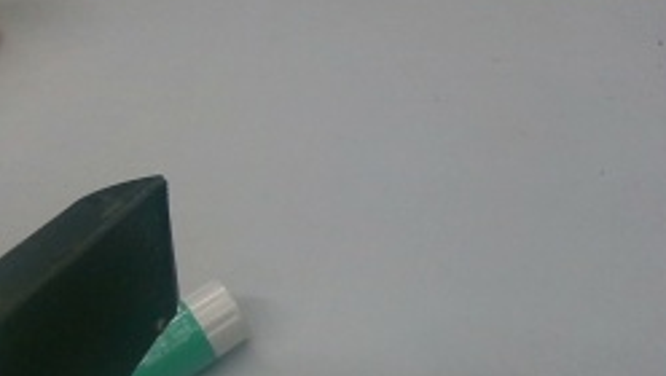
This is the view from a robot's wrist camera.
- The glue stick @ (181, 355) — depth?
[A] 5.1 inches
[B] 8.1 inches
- [B] 8.1 inches
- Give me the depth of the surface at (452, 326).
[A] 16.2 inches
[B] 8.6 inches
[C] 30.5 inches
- [B] 8.6 inches
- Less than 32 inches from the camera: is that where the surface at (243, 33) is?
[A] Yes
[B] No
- [A] Yes
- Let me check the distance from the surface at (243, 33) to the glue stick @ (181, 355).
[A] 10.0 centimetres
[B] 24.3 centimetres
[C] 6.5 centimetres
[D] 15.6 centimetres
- [B] 24.3 centimetres
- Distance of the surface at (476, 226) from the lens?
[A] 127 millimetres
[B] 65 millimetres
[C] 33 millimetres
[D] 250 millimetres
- [D] 250 millimetres
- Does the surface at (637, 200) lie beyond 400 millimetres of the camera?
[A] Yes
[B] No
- [B] No
